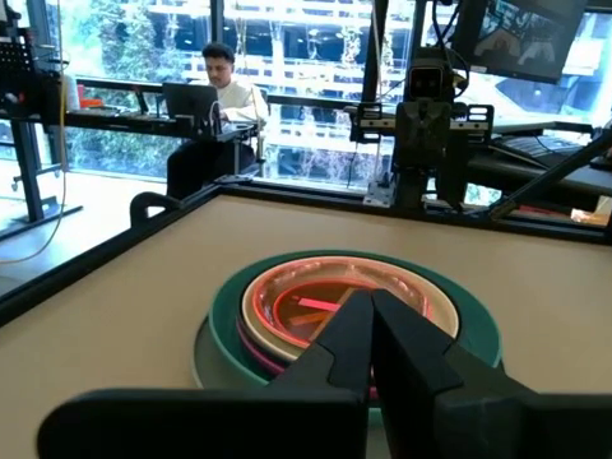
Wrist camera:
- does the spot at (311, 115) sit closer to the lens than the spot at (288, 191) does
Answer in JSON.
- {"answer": false}
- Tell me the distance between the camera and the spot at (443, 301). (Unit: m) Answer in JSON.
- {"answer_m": 0.37}
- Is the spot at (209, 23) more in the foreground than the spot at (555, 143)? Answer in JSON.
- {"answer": false}
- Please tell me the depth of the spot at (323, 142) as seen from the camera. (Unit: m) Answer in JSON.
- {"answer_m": 3.17}
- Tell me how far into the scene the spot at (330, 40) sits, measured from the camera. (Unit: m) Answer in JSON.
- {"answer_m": 2.93}
